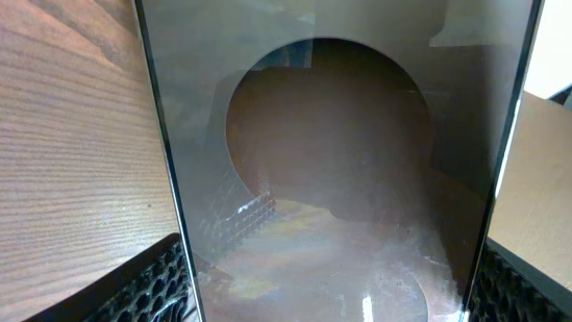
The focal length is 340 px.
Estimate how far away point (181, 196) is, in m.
0.08
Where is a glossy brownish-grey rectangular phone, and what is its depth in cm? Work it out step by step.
Pixel: (337, 54)
Opposite edges: (162, 134), (510, 134)
Size in pixels = 510 - 162 = 348 px
True size ≈ 7.8 cm
Depth = focal length · true size / size in pixels = 340 · 7.8 / 348 = 7.6 cm
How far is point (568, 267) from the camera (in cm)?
73.0
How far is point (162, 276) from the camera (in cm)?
8.2
